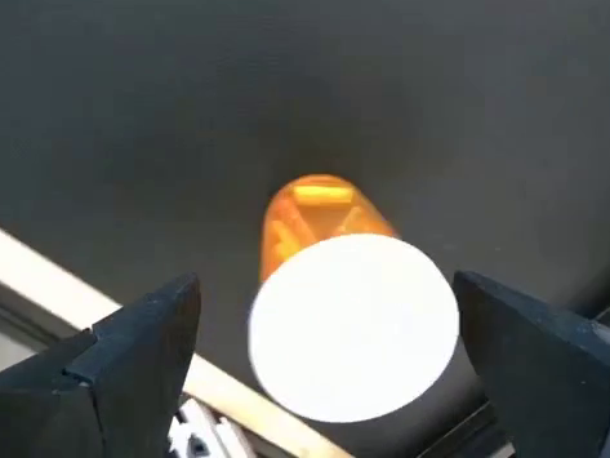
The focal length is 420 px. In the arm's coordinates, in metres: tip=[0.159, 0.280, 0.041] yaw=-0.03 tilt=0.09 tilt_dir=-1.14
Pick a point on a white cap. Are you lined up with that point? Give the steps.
White cap: pixel (354, 325)
Spot straight below the gripper: (339, 297)
Offset right in the picture ≈ 0.001 m
Offset up in the picture ≈ 0.000 m
Picture right, in the arm's axes = (cos(yaw), sin(yaw)) = (cos(-0.03), sin(-0.03)) = (1.000, -0.030)
Picture up, in the arm's axes = (-sin(yaw), cos(yaw)) = (0.030, 1.000)
Move = offset right × picture right + offset up × picture up = 0.001 × (1.000, -0.030) + 0.000 × (0.030, 1.000) = (0.001, 0.000) m
Goal = tip + move = (0.159, 0.280) + (0.001, 0.000) = (0.160, 0.280) m
Length of the move = √(0.001² + 0.000²) = 0.001 m
Lined up (within 0.02 m)? 0.001 < 0.02, so yes
